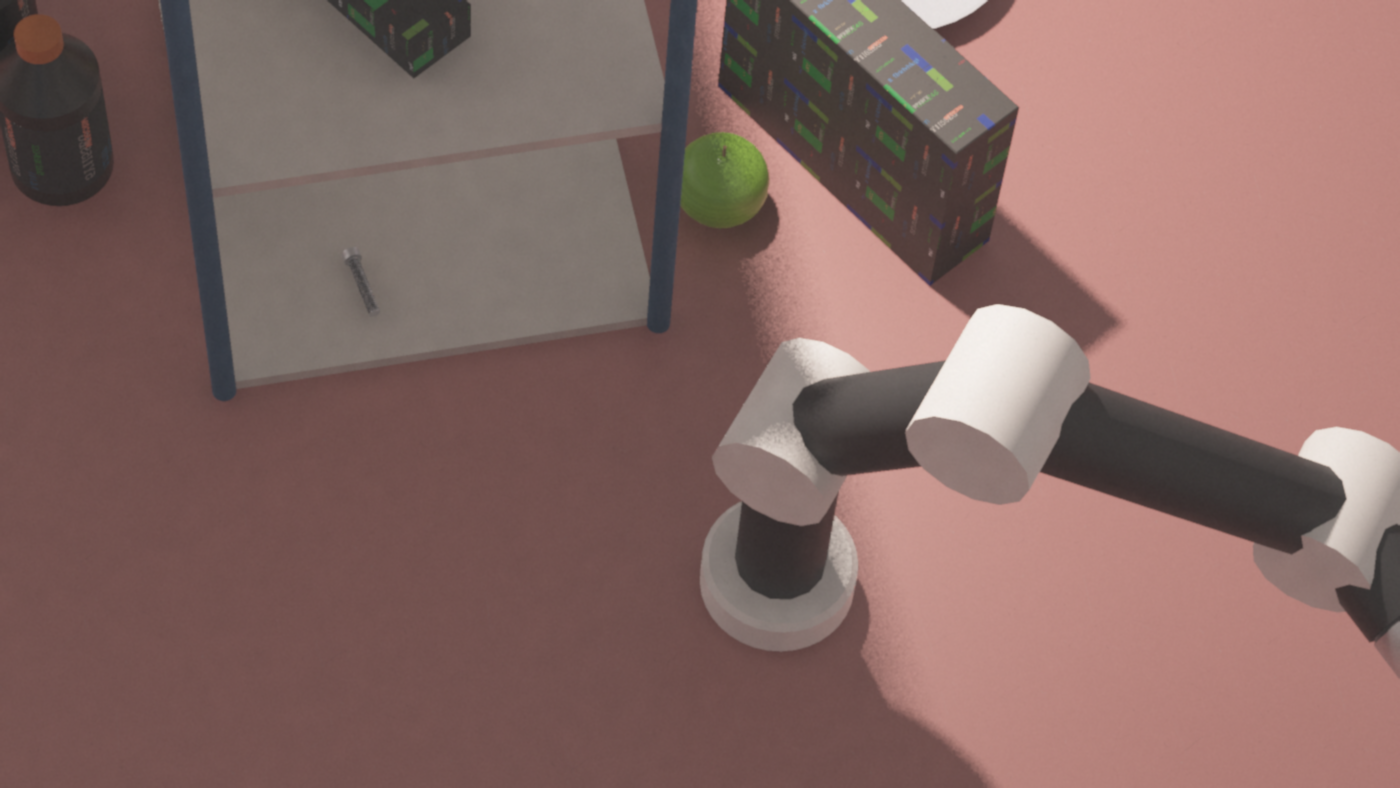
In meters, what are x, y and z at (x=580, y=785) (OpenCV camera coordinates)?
(-0.074, 0.242, 2.187)

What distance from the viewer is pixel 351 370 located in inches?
91.61

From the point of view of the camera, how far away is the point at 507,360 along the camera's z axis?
2338 mm

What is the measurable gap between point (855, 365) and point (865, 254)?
325 mm

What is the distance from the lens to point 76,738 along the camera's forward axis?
7.170ft

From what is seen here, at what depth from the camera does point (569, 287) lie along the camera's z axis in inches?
92.82

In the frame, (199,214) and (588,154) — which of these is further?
(588,154)

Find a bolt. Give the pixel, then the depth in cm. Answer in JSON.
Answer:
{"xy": [360, 278], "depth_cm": 234.1}

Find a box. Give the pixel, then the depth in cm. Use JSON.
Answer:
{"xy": [876, 118], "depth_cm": 230.2}

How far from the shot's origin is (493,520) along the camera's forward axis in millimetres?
2277

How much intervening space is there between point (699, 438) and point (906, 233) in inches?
7.88

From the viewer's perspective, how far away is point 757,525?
7.061 ft

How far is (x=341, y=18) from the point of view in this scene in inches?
85.83

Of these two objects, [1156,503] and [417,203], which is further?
[417,203]

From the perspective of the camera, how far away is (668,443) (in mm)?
2312

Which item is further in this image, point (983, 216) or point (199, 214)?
point (983, 216)

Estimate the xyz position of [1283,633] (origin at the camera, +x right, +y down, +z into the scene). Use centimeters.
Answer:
(37.4, 15.3, 226.5)

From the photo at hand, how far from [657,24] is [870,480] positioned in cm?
38.8

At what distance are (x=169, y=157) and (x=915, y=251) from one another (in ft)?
1.674
